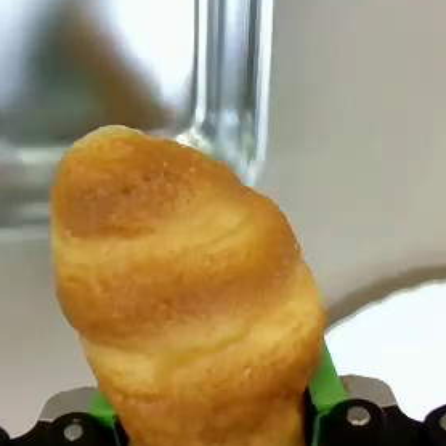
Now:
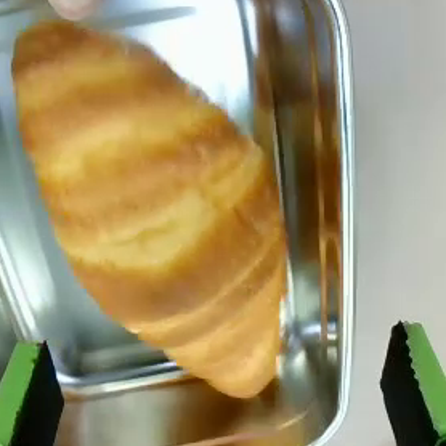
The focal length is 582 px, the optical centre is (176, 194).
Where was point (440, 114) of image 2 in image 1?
out of view
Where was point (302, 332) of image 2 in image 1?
[217, 111]
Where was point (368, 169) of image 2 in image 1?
out of view
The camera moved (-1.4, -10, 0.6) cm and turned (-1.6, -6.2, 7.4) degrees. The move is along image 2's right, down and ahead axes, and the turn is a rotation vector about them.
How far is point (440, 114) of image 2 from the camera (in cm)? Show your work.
Match in image 1: out of view, so can't triangulate
Depth ~ 20.9 cm
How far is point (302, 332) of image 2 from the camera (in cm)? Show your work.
Match in image 1: (217, 111)
Lens distortion: too large to triangulate
Depth ~ 22.8 cm
